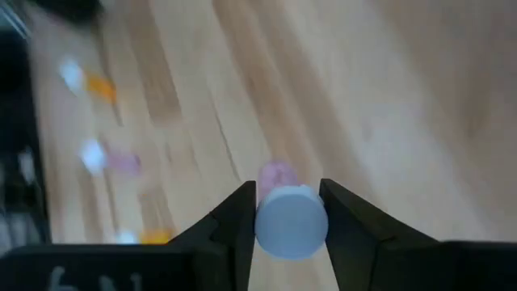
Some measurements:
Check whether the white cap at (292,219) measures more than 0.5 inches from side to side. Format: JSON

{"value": true}

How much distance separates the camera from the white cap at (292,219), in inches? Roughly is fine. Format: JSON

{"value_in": 3}

